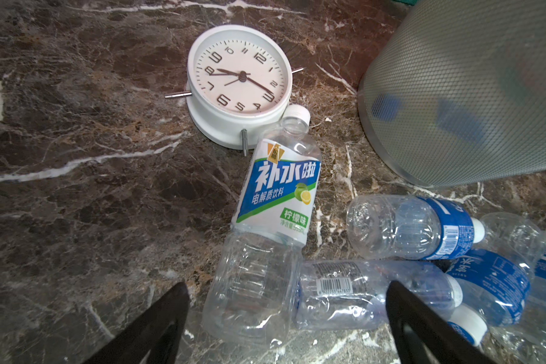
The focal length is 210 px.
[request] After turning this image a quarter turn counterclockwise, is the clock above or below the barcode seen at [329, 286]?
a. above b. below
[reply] b
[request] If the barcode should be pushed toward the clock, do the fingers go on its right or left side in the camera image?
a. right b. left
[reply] a
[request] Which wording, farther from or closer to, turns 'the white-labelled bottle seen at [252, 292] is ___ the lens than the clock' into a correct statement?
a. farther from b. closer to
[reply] b
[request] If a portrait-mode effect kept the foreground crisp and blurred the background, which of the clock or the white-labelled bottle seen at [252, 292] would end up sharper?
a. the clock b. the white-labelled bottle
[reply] b
